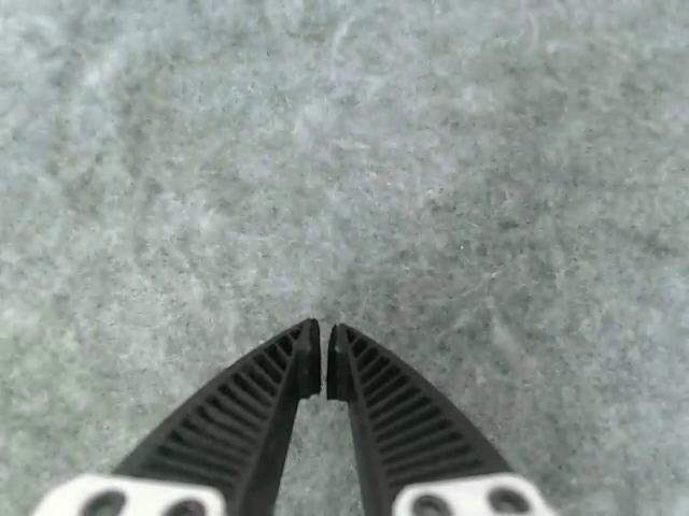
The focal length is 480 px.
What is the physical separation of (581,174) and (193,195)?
12.2 centimetres

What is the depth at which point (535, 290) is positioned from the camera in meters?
0.15

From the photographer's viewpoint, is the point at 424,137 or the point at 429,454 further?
the point at 424,137

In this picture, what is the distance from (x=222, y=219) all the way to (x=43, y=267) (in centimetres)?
5.5

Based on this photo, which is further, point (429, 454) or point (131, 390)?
point (131, 390)

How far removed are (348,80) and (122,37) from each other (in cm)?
7.7

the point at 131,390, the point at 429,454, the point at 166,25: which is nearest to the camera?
the point at 429,454

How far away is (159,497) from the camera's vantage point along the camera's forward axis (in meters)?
0.07

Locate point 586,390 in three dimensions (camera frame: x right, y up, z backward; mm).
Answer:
(67, -38, -141)

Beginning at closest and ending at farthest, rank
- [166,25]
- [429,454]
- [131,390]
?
[429,454] → [131,390] → [166,25]

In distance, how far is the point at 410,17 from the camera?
6.45 inches

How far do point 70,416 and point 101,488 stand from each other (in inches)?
3.20

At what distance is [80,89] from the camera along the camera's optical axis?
159mm

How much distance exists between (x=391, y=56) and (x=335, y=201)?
0.174ft

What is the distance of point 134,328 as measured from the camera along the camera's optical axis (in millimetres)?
145

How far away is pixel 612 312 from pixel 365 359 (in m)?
0.08

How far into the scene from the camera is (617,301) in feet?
0.48

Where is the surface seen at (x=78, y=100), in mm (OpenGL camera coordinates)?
(-90, 51, -158)

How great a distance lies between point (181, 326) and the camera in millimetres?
145

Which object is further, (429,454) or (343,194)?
(343,194)

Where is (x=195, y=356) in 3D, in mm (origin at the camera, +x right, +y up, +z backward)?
(-47, -29, -143)

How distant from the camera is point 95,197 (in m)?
0.15

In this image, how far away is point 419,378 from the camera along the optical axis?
0.348 ft
